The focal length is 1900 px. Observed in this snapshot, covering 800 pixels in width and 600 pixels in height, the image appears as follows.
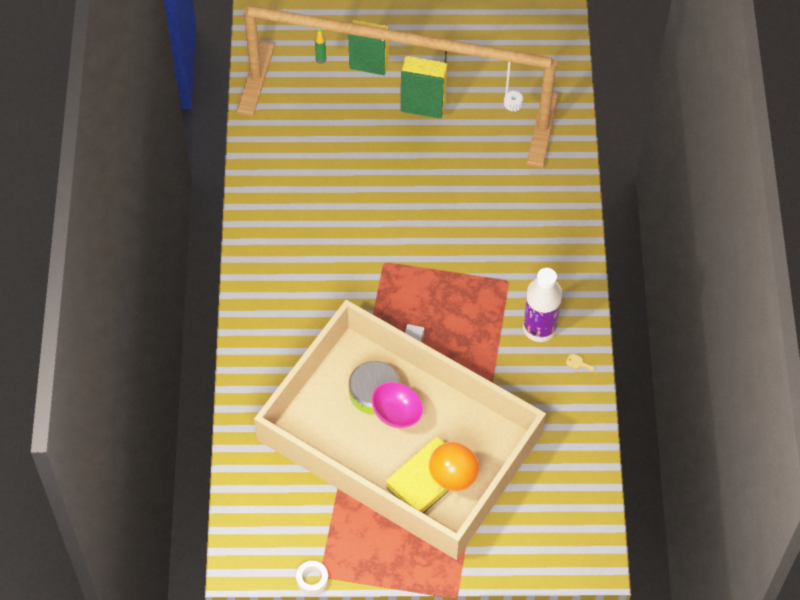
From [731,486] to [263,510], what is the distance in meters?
0.794

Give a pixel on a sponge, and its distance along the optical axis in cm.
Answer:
(368, 52), 328.2 cm

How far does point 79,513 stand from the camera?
2.726 metres

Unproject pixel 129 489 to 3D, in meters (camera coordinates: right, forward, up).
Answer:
(-0.465, 3.266, -0.326)

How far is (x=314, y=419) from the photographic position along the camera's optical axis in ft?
10.089

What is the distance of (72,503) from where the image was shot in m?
2.664

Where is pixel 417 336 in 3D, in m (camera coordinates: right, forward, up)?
(0.029, 3.125, -0.060)

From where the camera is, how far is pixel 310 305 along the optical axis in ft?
10.459

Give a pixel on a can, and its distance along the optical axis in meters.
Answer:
(368, 383), 3.070 meters

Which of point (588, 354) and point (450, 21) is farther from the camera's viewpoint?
point (450, 21)

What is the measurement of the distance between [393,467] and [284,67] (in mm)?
823

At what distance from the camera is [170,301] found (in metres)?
3.911

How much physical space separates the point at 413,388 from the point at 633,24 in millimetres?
1782

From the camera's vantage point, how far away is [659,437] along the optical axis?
13.157 feet

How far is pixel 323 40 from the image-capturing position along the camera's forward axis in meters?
3.277

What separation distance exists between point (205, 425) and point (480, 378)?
115.4 centimetres

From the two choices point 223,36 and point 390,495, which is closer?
point 390,495

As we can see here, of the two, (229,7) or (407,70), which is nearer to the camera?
(407,70)

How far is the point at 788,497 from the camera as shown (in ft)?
8.988
